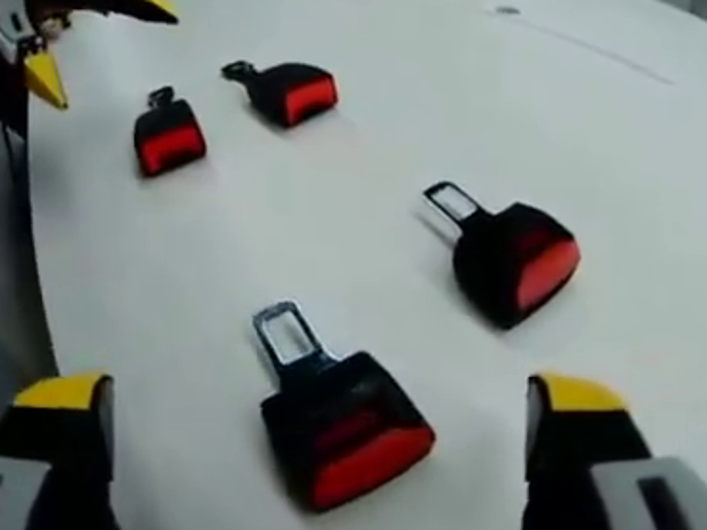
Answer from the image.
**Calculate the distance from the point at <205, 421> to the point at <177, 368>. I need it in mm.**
31 mm

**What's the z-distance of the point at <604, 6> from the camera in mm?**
512 mm

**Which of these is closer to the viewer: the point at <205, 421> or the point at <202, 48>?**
The point at <205, 421>

